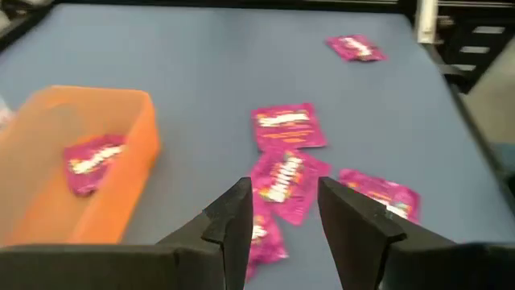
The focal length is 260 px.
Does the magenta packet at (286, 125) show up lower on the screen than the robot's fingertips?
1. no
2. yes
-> 1
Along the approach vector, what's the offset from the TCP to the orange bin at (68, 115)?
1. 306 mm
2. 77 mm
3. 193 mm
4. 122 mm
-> 3
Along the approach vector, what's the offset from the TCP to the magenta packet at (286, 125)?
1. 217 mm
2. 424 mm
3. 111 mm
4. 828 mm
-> 1
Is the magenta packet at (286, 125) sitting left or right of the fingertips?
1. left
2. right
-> 2
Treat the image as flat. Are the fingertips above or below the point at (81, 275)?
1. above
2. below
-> 1
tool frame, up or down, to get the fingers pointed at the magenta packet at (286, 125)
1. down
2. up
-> 1
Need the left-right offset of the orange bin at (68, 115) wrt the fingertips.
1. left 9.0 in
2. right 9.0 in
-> 1
